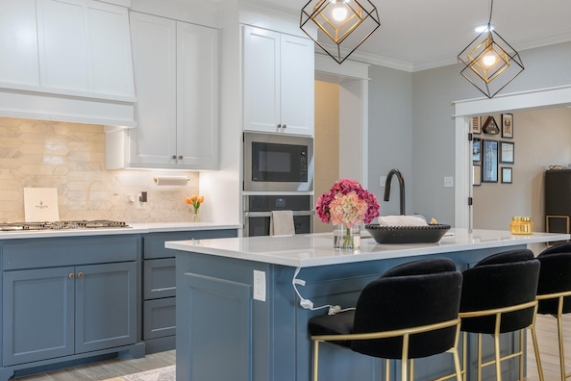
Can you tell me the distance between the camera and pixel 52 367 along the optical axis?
144 inches

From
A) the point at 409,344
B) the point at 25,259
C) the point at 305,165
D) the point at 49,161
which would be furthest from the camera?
the point at 305,165

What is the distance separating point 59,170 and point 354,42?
3077mm

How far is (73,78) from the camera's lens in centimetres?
393

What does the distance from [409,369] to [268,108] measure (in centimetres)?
261

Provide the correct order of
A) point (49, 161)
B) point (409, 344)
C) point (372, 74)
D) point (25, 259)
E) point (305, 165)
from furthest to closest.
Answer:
point (372, 74) > point (305, 165) > point (49, 161) > point (25, 259) > point (409, 344)

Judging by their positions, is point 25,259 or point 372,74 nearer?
point 25,259

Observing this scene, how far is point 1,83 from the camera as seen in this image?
142 inches

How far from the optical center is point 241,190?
4.52 meters

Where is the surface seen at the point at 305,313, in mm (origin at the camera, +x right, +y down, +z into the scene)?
(80, 494, 2326)

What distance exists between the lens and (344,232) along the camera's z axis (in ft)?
8.43

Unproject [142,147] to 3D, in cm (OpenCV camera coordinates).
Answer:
(-106, -32, 428)

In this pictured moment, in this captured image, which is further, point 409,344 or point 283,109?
point 283,109

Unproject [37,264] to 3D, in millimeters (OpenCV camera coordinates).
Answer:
(-1511, 447, 3524)

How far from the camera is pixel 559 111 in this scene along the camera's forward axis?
394 inches

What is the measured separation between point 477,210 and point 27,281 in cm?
632

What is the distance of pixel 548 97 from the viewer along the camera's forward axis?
539 cm

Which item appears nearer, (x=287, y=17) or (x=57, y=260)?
(x=57, y=260)

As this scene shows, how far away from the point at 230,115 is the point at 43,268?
183 centimetres

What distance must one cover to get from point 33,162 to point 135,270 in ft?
3.53

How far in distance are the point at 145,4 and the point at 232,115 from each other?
1044 mm

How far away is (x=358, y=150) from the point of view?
6.09 metres

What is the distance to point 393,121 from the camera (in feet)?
21.1
